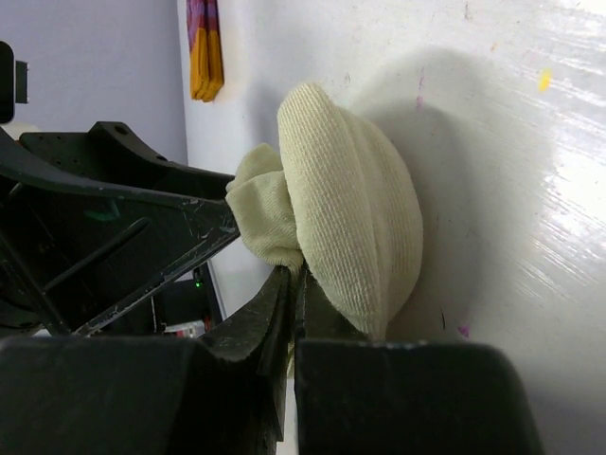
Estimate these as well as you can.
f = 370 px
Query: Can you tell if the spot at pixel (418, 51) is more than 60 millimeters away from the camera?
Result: yes
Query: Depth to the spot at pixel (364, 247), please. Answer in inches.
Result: I'd say 3.2 inches.
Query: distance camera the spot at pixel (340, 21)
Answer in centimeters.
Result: The depth is 12.1 centimeters.
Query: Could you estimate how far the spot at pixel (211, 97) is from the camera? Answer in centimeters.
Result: Roughly 33.6 centimeters from the viewpoint.
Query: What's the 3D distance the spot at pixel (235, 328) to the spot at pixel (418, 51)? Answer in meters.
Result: It comes to 0.078 meters.
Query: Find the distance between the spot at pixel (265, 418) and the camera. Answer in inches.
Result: Depth: 2.6 inches.
